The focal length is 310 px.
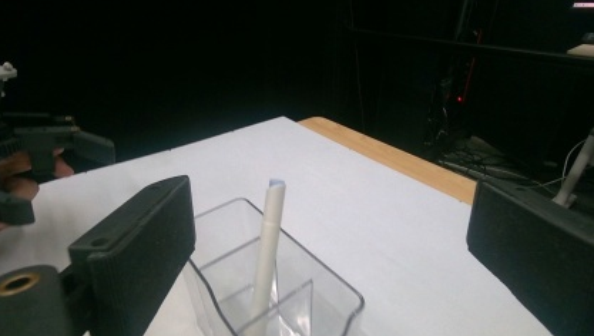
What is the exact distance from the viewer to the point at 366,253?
330 millimetres

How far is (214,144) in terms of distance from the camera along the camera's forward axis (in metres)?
0.560

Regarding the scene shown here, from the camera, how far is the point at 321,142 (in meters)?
0.565

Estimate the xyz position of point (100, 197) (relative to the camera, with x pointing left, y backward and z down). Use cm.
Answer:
(26.7, -41.7, 4.0)

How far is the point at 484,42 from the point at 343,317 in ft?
6.879

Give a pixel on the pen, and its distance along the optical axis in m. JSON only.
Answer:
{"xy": [268, 239], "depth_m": 0.210}

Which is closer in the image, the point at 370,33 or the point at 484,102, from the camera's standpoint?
the point at 370,33

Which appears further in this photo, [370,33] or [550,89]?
[550,89]

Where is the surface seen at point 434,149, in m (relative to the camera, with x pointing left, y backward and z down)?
(-0.822, -1.862, -0.116)

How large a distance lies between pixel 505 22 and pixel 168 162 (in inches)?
75.35

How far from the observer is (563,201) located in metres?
1.406

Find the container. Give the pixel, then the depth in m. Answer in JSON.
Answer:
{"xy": [308, 312], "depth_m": 0.203}

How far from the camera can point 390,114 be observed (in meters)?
1.602

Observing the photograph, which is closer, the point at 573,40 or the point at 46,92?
the point at 46,92

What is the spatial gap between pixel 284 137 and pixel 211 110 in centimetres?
49.4

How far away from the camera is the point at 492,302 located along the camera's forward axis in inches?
10.89

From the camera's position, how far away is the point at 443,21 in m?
1.326

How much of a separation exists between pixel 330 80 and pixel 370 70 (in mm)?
252

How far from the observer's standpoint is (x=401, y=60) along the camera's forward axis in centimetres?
146.0
